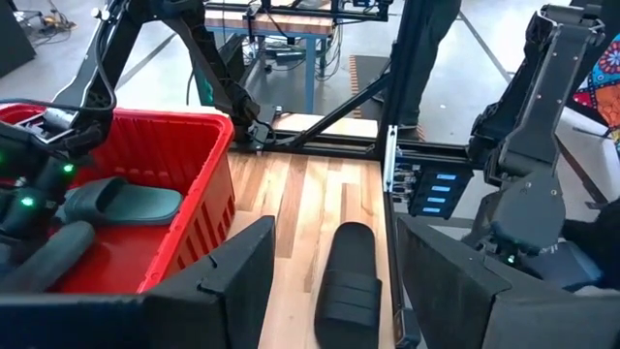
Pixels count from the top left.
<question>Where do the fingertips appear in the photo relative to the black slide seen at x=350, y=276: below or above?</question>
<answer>above</answer>
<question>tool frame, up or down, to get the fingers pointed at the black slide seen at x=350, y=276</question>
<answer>down</answer>
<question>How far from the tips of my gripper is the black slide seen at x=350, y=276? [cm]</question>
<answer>41 cm</answer>
